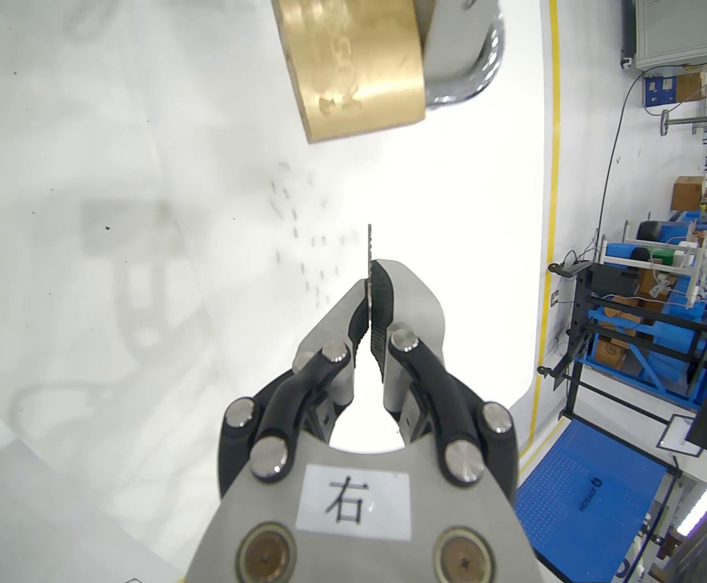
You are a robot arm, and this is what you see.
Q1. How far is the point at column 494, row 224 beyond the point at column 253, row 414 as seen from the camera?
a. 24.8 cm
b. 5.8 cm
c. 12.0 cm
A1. a.

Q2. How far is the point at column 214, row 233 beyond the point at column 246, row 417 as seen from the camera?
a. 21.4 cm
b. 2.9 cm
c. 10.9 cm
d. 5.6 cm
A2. c.

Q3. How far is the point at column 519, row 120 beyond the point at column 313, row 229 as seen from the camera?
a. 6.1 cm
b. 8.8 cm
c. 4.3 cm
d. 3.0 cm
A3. b.

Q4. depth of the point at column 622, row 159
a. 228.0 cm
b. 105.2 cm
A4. a.

